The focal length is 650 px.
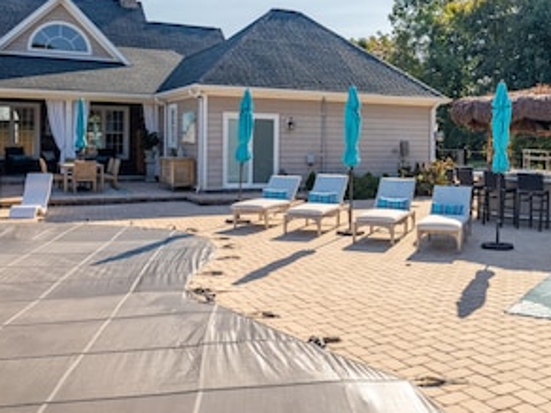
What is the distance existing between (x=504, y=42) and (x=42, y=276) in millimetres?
28517

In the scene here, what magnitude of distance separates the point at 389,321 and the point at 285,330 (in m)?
1.03

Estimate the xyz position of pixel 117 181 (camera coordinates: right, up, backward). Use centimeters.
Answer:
(-437, 73, -1978)

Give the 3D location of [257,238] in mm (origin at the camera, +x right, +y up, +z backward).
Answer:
(-265, -540, -11435)

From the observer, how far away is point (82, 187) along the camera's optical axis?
18422 millimetres

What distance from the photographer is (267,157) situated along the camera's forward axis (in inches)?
703

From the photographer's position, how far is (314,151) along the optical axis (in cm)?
1831

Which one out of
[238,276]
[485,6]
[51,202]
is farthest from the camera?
[485,6]

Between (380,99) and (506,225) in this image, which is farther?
(380,99)

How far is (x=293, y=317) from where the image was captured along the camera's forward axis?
650cm

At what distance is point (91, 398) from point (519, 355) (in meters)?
3.22

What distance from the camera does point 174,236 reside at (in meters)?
11.4

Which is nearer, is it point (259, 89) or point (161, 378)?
point (161, 378)

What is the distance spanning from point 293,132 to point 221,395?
14028 mm

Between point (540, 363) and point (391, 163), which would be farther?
point (391, 163)

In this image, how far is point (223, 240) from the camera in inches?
442

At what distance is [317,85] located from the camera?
18178 mm

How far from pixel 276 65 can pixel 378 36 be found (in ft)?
95.2

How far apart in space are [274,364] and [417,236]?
264 inches

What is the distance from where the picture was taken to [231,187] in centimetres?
1757

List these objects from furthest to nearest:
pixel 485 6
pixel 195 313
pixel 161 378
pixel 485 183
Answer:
pixel 485 6
pixel 485 183
pixel 195 313
pixel 161 378

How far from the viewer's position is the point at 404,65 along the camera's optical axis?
1392 inches

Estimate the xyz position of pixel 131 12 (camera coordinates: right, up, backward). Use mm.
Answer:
(-5400, 7505, -26315)
